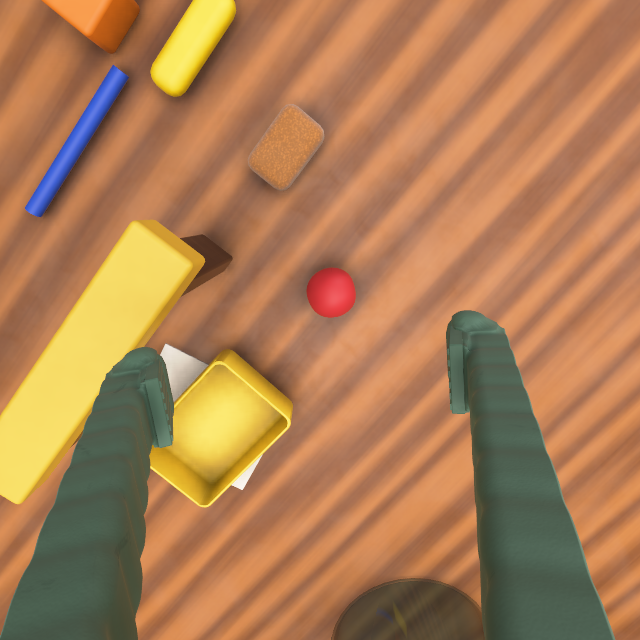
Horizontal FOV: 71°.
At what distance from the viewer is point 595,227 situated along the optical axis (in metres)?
0.447

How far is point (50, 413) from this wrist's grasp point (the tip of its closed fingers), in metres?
0.178

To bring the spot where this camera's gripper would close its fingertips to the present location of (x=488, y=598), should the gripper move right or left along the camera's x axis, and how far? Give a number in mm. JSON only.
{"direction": "right", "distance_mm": 35}

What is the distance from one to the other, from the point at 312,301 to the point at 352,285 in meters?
0.041

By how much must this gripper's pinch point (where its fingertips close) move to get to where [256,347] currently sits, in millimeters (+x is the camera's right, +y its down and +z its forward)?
(-62, 6, 245)

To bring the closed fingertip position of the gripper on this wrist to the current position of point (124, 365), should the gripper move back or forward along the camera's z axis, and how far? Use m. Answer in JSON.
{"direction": "back", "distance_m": 0.023}

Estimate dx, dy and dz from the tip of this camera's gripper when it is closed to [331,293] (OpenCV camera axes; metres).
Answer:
(0.017, -0.048, 0.182)

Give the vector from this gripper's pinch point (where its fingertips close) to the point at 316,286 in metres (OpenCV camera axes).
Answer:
(0.003, -0.055, 0.190)

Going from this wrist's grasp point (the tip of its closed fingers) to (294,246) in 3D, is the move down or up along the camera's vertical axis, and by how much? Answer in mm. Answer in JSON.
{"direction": "up", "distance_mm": 98}

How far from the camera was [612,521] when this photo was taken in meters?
0.526

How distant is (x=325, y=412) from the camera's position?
495 millimetres

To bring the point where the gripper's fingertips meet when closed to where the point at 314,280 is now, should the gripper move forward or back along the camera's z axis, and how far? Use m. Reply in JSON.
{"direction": "forward", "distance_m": 0.196}

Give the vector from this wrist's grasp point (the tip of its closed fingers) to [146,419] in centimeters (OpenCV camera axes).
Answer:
(-6.6, 1.8, -4.7)

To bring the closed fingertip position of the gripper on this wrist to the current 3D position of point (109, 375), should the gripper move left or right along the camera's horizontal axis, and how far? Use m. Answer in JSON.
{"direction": "left", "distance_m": 0.092}

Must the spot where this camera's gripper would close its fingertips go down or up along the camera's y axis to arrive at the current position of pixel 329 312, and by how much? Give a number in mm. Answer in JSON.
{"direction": "up", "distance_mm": 31}

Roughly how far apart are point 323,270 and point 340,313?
0.045 m

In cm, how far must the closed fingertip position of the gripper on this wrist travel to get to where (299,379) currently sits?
25.7

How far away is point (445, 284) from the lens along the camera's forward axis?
1.513 feet

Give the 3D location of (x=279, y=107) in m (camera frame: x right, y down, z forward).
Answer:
(-0.038, -0.201, 0.422)

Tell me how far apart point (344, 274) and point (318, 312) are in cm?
4.4
